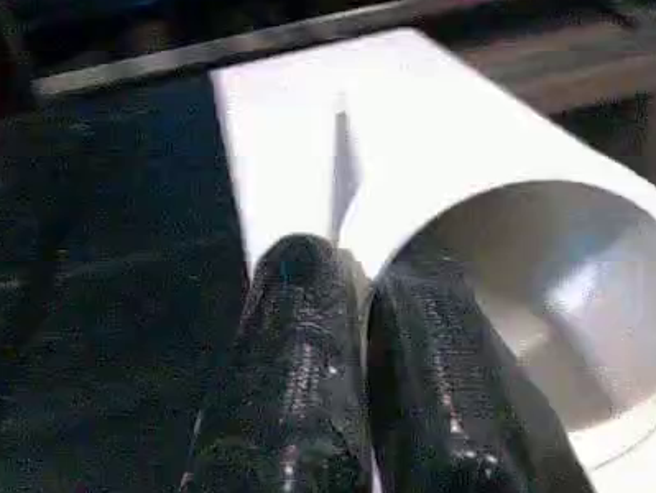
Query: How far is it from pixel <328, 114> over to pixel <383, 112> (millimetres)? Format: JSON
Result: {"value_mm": 44}
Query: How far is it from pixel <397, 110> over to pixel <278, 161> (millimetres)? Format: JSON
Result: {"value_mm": 114}
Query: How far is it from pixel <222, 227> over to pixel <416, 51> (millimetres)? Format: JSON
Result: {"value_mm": 289}
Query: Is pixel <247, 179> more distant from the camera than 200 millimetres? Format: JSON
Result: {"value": true}
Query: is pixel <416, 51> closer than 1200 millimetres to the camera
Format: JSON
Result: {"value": true}
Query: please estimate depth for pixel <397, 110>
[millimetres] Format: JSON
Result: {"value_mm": 511}
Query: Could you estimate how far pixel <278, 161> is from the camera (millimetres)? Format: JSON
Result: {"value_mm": 459}
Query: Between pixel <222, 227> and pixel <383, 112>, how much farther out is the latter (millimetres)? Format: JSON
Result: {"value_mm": 98}
